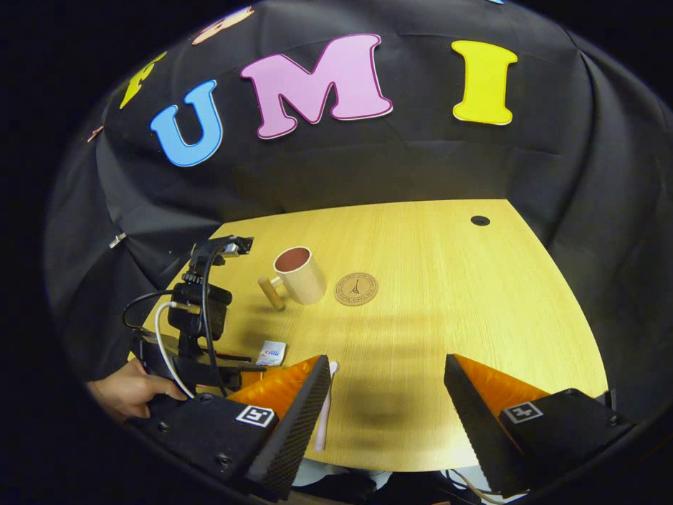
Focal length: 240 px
- measured depth of point x=314, y=341: 0.366 m
- camera range to point x=465, y=249: 0.450 m
- camera distance point x=310, y=224 minus point x=340, y=290: 0.275 m
- point x=426, y=353 distance to camera: 0.291 m
